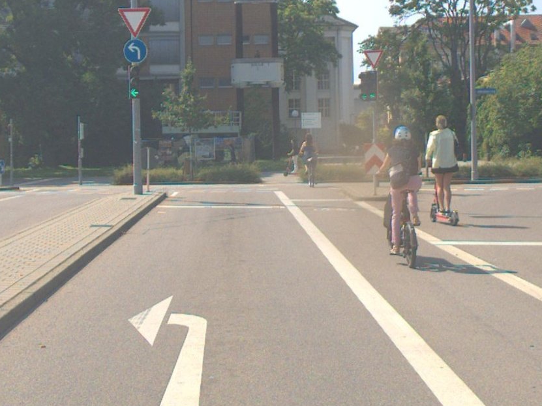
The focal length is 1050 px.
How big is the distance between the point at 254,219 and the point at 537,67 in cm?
4057

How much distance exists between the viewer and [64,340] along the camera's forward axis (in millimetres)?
8004

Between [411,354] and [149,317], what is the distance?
2515mm

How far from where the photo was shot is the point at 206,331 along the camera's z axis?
8528 mm

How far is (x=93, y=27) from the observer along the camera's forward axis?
221 ft

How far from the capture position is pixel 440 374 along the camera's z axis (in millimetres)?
7031

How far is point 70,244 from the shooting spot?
45.7 feet

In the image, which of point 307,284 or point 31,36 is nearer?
point 307,284

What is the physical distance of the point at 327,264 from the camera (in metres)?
12.7

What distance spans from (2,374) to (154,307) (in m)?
2.71

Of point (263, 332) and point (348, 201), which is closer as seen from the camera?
point (263, 332)

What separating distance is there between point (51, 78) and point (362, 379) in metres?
60.6

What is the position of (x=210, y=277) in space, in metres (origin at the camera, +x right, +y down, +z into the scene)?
(-0.66, 0.79, 11.64)

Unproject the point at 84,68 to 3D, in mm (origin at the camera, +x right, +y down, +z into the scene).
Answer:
(-12067, -8317, 67553)

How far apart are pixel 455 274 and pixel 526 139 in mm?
58436

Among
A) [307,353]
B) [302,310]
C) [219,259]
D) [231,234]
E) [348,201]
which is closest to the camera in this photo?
[307,353]

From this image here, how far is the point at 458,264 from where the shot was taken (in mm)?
13157

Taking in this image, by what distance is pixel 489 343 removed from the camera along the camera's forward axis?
8.19 m

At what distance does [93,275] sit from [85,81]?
181ft

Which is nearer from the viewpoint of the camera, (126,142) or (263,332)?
(263,332)

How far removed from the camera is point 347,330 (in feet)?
28.4

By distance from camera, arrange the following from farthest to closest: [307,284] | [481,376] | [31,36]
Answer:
[31,36] → [307,284] → [481,376]

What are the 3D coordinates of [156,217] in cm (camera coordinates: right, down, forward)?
(-220, 27, 2027)
